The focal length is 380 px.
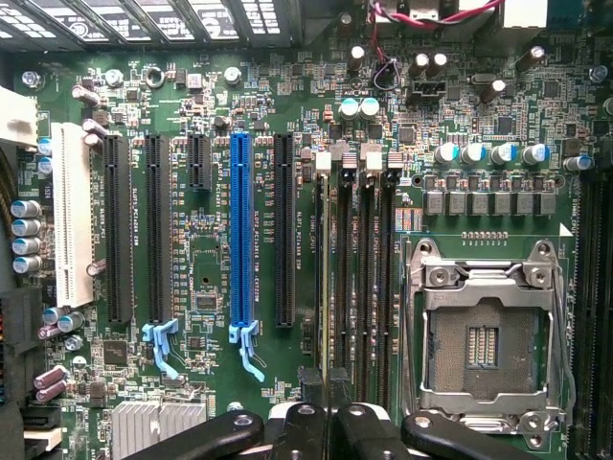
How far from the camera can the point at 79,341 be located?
19.3 centimetres

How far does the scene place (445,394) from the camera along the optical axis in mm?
182

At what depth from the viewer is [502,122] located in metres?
0.179

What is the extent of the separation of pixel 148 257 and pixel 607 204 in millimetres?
222

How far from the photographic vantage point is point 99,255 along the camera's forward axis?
0.629 feet

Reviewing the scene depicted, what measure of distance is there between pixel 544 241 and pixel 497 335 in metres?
0.051

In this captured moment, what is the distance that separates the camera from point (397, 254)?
185mm

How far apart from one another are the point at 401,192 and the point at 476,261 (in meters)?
0.049

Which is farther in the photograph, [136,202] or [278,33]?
[136,202]

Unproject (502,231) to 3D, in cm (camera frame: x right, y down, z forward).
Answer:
(9.6, -0.1, 18.3)

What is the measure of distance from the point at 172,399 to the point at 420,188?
0.165 m

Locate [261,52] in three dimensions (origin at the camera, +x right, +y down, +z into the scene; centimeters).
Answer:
(-2.2, -8.9, 18.3)

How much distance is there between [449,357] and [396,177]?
0.092 metres

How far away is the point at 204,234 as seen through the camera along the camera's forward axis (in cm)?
18.9

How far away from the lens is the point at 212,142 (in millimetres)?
186

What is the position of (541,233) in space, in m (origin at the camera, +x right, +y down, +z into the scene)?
(0.115, -0.001, 0.182)

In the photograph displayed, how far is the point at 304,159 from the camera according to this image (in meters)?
0.183

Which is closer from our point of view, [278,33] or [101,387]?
[278,33]

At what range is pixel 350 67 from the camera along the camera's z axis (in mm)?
179

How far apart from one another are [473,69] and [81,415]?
26.5 centimetres
